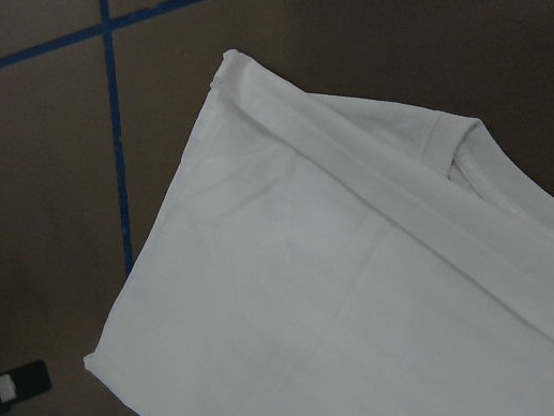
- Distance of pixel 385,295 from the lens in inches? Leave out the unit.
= 14
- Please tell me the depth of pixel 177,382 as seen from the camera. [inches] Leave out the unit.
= 16
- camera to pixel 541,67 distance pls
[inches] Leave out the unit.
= 12
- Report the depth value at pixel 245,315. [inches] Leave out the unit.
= 15
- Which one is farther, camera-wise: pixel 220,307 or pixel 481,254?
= pixel 220,307
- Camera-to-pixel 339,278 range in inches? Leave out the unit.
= 14
